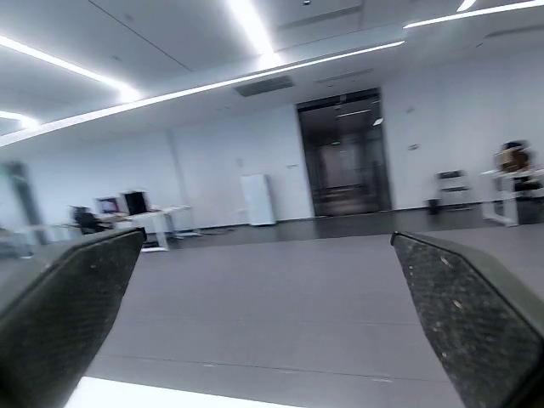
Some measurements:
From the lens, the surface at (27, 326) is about 5 cm away.
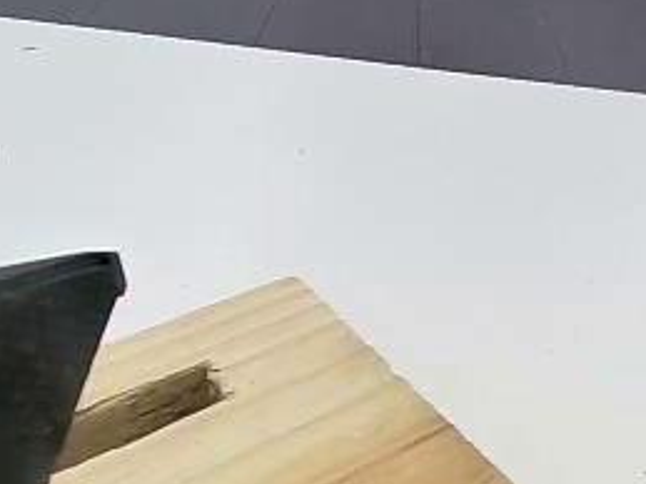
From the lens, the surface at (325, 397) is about 17 cm away.
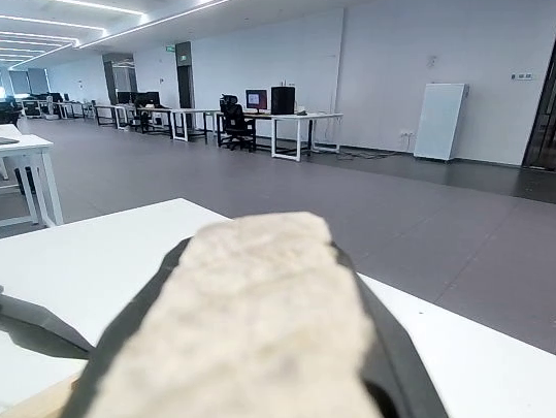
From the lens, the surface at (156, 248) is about 59 cm away.
